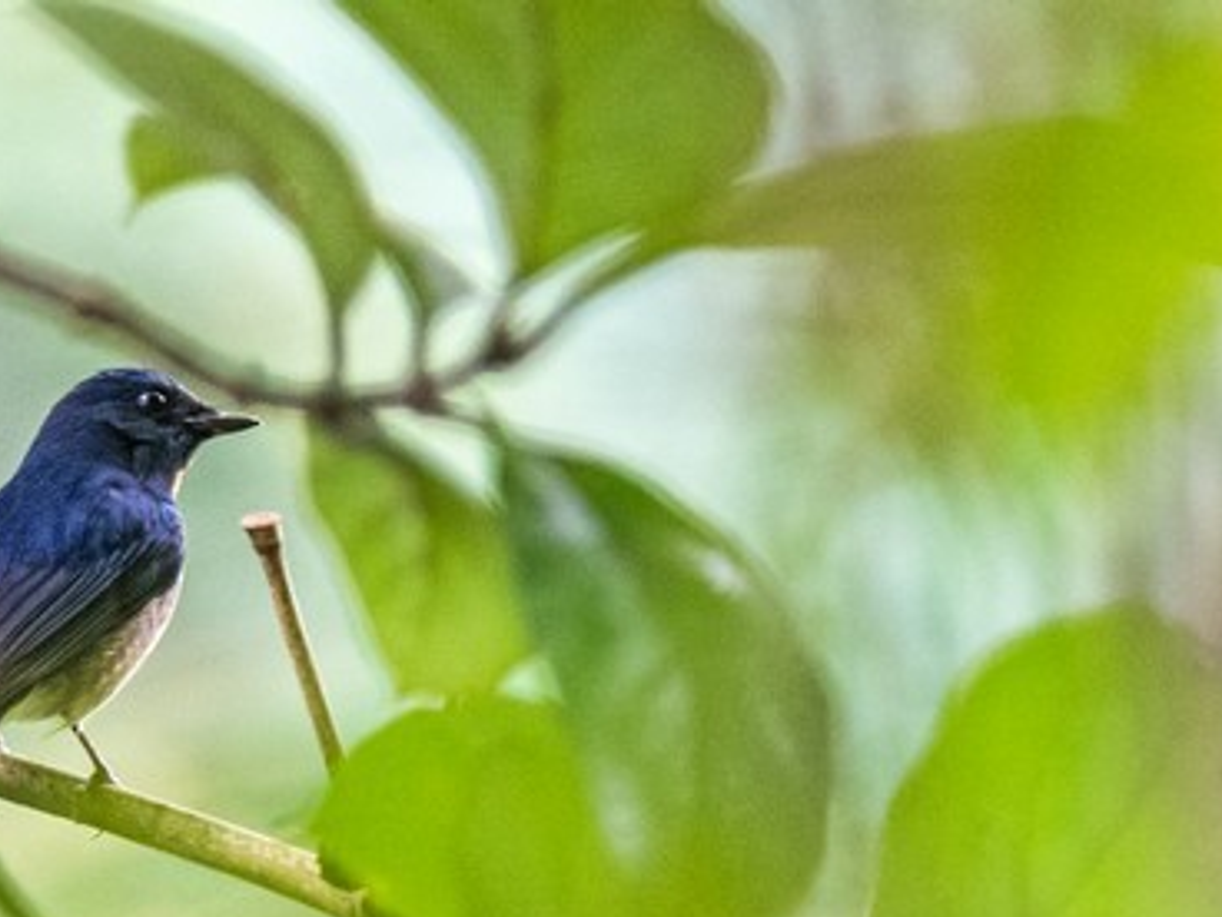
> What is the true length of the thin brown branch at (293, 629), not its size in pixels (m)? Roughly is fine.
0.05 m
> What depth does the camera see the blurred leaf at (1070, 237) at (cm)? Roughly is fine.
60 cm
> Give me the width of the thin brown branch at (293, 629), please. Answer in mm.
5 mm
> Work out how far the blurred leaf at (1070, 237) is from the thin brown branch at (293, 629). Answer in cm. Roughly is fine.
15 cm
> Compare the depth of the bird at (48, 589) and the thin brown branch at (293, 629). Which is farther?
the bird
